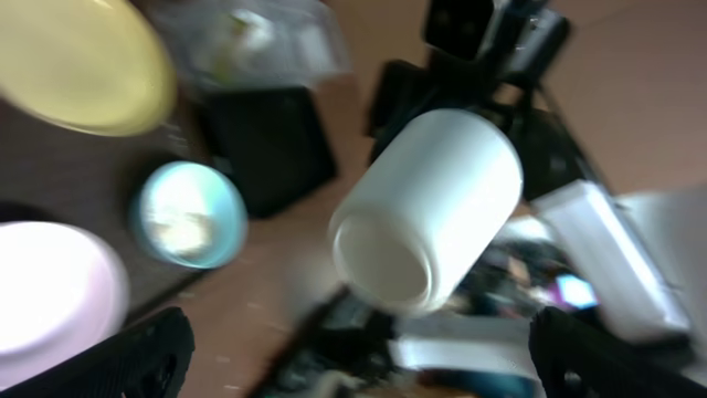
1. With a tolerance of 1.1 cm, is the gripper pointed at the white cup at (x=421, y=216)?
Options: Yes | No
No
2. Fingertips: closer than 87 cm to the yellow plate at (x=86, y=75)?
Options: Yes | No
Yes
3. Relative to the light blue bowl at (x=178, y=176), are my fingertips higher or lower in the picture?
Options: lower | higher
lower
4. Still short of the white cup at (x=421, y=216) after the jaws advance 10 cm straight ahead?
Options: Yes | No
No
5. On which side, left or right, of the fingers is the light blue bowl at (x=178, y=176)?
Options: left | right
left
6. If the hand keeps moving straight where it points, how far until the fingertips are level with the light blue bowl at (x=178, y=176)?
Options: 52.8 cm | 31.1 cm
31.1 cm
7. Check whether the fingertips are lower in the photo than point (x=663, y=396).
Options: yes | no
no
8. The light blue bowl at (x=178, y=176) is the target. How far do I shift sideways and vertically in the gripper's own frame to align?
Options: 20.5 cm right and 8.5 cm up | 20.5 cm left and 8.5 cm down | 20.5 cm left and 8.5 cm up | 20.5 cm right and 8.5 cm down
20.5 cm left and 8.5 cm down
